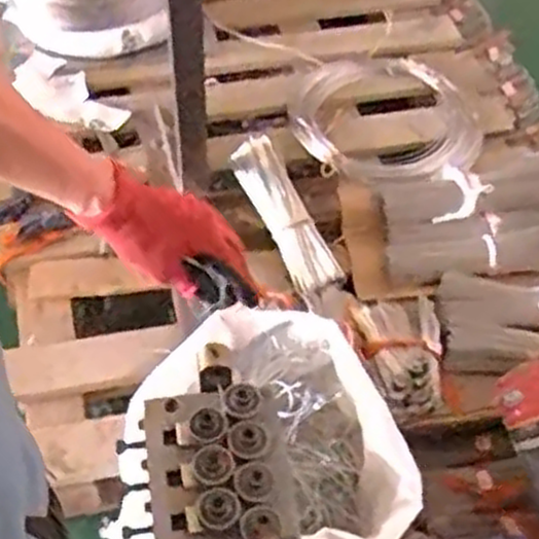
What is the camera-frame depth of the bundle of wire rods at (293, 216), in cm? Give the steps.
Edges: (243, 141), (325, 288)
Real size across the line of sight ≈ 29.9 cm
Size in the image = √((325 - 243)² + (288 - 141)²) = 168 px
Focal length ≈ 810 px
Depth = focal length · real size / size in the image = 810 · 29.9 / 168 = 144.2 cm
